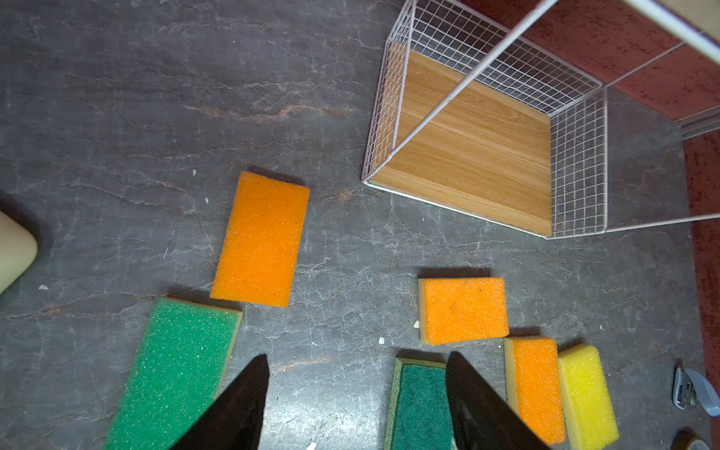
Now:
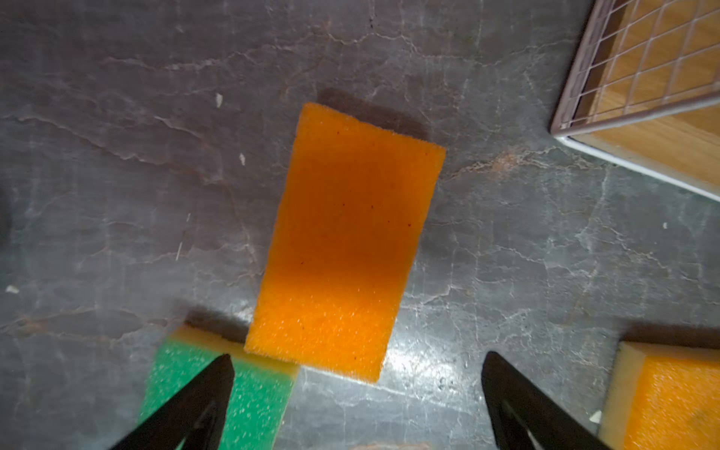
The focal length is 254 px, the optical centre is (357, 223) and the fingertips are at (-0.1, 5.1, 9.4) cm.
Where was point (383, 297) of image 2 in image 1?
[286, 259]
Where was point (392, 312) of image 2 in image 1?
[291, 266]
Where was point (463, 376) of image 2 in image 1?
[340, 309]
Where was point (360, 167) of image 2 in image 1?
[269, 197]
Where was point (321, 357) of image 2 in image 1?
[254, 295]
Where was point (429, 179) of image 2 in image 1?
[304, 201]
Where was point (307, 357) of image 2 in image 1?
[247, 297]
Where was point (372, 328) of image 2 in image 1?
[282, 276]
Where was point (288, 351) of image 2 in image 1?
[235, 294]
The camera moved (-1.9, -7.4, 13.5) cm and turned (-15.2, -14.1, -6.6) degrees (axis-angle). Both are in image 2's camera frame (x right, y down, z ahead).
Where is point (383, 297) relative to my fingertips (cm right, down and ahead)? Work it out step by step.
Match in image 1: (286, 259)
Lens distortion: small
Without the rotation = (286, 259) rotated by (15.2, 14.1, 6.6) degrees = (351, 186)
Shift in y = 186 - 297 = -111 px
Pixels from centre = 186 - 223 = -37 px
Depth = (focal length × move down - pixels from centre × move ahead) / shift = (254 × (-7.4) - (-37) × 13.5) / (-111) = (-1879.6 - (-499.5)) / (-111) = -1380.1 / (-111) = 12.4 cm
Right of the camera ≈ 1.3 cm
Down from the camera ≈ 3.4 cm
Offset = (right, down, depth) - fingertips = (1.3, 3.4, 12.4) - (-0.1, 5.1, 9.4) = (1.4, -1.7, 3.0) cm
If I closed now, would that point be between the fingertips? no
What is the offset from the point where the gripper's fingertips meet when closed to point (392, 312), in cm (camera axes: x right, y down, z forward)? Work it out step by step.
Match in image 1: (291, 266)
Lens distortion: small
Without the rotation = (291, 266) rotated by (15.2, 14.1, 6.6) degrees = (355, 194)
Shift in y = 194 - 312 = -118 px
Pixels from centre = 194 - 223 = -29 px
Depth = (focal length × move down - pixels from centre × move ahead) / shift = (254 × (-7.4) - (-29) × 13.5) / (-118) = (-1879.6 - (-391.5)) / (-118) = -1488.1 / (-118) = 12.6 cm
Right of the camera ≈ 1.7 cm
Down from the camera ≈ 4.1 cm
Offset = (right, down, depth) - fingertips = (1.7, 4.1, 12.6) - (-0.1, 5.1, 9.4) = (1.8, -1.0, 3.2) cm
If I closed now, would that point be between the fingertips? no
